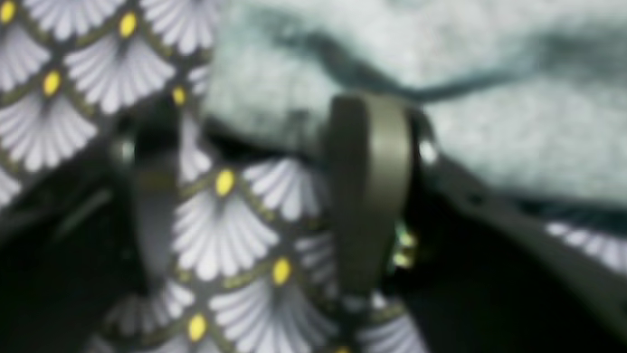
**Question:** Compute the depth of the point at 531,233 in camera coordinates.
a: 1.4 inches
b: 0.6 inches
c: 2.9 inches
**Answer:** c

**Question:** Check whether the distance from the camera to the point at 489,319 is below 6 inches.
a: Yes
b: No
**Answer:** a

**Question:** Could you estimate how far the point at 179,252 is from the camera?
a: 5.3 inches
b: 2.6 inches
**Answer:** a

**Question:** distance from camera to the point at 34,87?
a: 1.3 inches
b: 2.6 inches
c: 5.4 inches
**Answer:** c

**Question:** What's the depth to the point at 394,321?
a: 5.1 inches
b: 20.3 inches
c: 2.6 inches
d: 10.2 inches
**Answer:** a

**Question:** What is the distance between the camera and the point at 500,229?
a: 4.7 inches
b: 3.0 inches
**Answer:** b

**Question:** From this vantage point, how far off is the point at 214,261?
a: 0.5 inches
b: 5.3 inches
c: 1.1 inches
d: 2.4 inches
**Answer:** b

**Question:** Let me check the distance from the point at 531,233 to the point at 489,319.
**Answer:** 0.6 inches

